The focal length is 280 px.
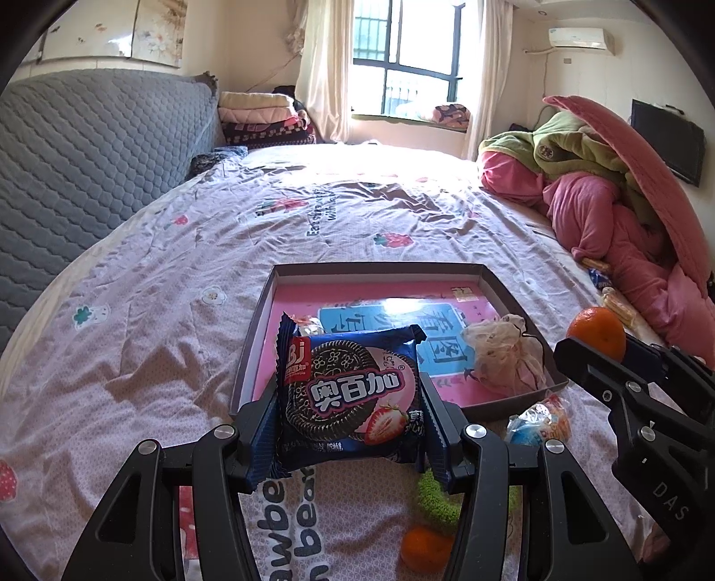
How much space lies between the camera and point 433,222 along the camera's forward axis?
56.4 centimetres

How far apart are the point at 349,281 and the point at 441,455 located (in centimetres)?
31.3

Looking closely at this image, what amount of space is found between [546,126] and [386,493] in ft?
3.985

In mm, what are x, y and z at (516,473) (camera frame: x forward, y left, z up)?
(61, -49, -51)

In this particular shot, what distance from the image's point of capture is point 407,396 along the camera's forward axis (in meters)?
0.098

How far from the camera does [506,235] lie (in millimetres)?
548

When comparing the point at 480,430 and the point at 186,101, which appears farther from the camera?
the point at 186,101

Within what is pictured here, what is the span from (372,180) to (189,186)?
0.598 meters

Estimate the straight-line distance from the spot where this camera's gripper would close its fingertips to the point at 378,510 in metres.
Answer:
0.113

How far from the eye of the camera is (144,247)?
1.404 feet

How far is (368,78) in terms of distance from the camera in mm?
2483

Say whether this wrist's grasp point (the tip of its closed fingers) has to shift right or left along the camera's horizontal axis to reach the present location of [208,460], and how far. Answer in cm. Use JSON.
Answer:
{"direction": "left", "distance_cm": 4.0}

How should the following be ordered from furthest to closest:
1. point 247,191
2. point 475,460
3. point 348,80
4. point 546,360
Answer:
point 348,80, point 247,191, point 546,360, point 475,460

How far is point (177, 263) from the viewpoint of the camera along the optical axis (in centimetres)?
38.2

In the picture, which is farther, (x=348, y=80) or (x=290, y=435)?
(x=348, y=80)

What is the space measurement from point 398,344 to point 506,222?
640 mm

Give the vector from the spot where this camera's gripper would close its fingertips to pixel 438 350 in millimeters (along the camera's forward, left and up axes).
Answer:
(148, -90, -11)

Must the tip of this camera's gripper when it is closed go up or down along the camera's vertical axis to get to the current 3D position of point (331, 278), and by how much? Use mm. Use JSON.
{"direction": "up", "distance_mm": 73}

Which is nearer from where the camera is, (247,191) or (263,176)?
(247,191)

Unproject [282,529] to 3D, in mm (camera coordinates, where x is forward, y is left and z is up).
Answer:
(140, 49, -153)

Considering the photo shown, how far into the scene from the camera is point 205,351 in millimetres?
265

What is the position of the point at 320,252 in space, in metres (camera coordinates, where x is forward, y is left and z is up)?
(0.440, 0.053, 0.087)

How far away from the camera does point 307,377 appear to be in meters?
0.100

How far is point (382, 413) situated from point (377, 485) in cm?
12.2

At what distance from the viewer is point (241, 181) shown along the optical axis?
74.2 cm

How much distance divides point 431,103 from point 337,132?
1.184 meters

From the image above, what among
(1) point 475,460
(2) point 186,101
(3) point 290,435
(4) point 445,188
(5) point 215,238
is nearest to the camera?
(1) point 475,460
